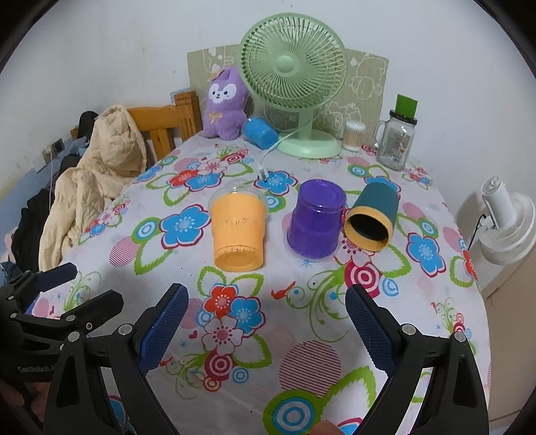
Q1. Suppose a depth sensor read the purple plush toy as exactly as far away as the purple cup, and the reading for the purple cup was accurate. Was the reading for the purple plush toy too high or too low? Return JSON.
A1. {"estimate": "too low"}

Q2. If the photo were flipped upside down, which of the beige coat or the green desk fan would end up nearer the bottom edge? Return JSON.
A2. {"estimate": "the green desk fan"}

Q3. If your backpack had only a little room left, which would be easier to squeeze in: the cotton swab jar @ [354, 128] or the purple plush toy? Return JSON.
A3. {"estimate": "the cotton swab jar"}

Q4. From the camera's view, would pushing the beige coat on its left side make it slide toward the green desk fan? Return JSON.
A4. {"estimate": "yes"}

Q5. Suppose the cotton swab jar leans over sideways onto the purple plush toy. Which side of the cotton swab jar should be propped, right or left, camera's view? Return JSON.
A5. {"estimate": "left"}

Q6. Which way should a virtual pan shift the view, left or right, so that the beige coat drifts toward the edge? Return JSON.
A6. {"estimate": "right"}

